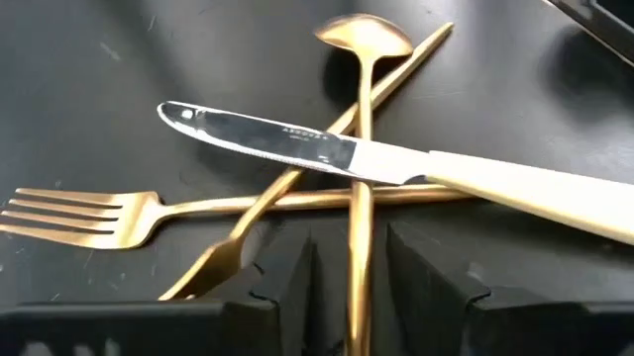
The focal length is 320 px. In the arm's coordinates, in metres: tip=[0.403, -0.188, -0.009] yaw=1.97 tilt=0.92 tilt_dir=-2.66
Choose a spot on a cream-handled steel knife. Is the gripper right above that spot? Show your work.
Cream-handled steel knife: at (396, 163)
Where the gripper would land: (349, 236)
Offset right in the picture ≈ 0.015 m
Offset up in the picture ≈ 0.013 m
Picture right, in the arm's axes = (cos(yaw), sin(yaw)) = (cos(1.97), sin(1.97)) = (-0.389, 0.921)
Picture up, in the arm's axes = (-sin(yaw), cos(yaw)) = (-0.921, -0.389)
Move = offset right × picture right + offset up × picture up = 0.015 × (-0.389, 0.921) + 0.013 × (-0.921, -0.389) = (-0.018, 0.009) m
Target = tip + move = (0.403, -0.188) + (-0.018, 0.009) = (0.385, -0.179) m
Distance to move = √((-0.018)² + 0.009²) = 0.02012 m
Lined up (within 0.02 m)? 0.02012 ≥ 0.02, so no
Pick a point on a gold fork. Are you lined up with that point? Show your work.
Gold fork: at (89, 213)
Where the gripper would land: (349, 236)
Offset right in the picture ≈ -0.093 m
Offset up in the picture ≈ 0.010 m
Picture right, in the arm's axes = (cos(yaw), sin(yaw)) = (cos(1.97), sin(1.97)) = (-0.389, 0.921)
Picture up, in the arm's axes = (-sin(yaw), cos(yaw)) = (-0.921, -0.389)
Move = offset right × picture right + offset up × picture up = -0.093 × (-0.389, 0.921) + 0.010 × (-0.921, -0.389) = (0.027, -0.090) m
Target = tip + move = (0.403, -0.188) + (0.027, -0.090) = (0.430, -0.278) m
Distance to move = √(0.027² + (-0.090)²) = 0.094 m
Lined up (within 0.02 m)? 0.094 ≥ 0.02, so no
